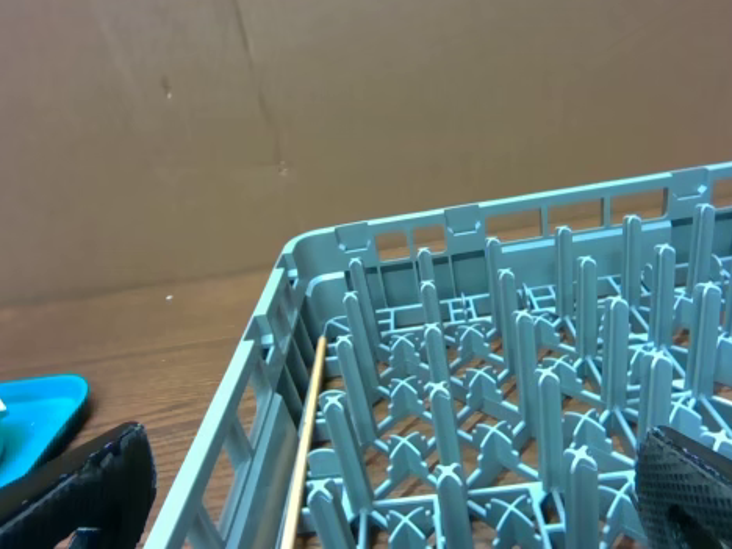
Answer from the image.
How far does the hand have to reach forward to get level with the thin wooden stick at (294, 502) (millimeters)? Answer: 130 mm
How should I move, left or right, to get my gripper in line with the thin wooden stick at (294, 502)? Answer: left
